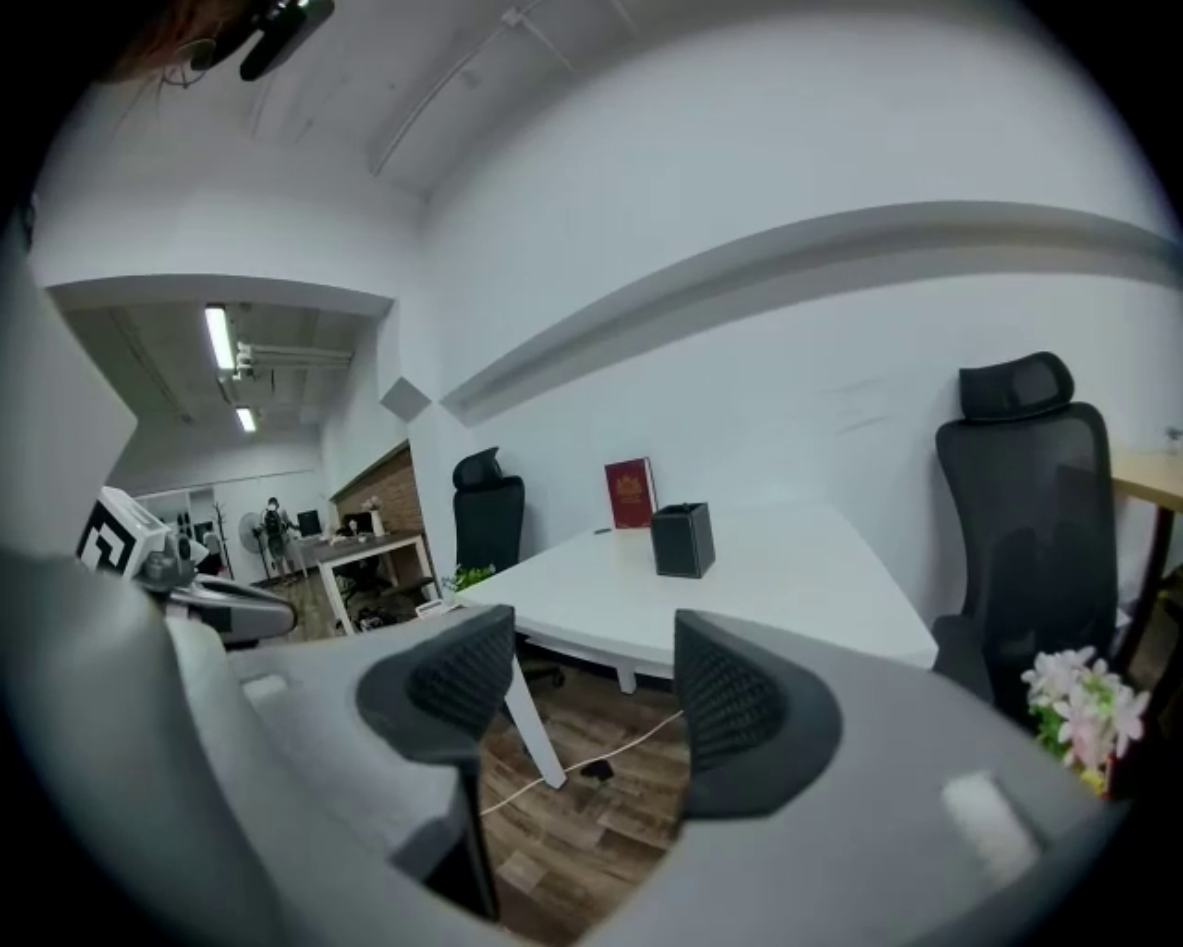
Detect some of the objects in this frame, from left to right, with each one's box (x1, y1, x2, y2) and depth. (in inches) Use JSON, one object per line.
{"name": "black office chair", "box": [336, 557, 392, 605], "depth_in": 101.6}
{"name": "green potted plant", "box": [444, 564, 495, 594], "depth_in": 40.4}
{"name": "black office chair", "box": [453, 448, 564, 686], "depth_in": 45.3}
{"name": "white desk", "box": [458, 505, 937, 692], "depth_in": 14.9}
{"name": "red book", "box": [604, 459, 656, 529], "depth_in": 35.2}
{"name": "black pen holder", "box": [651, 503, 715, 579], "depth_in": 18.0}

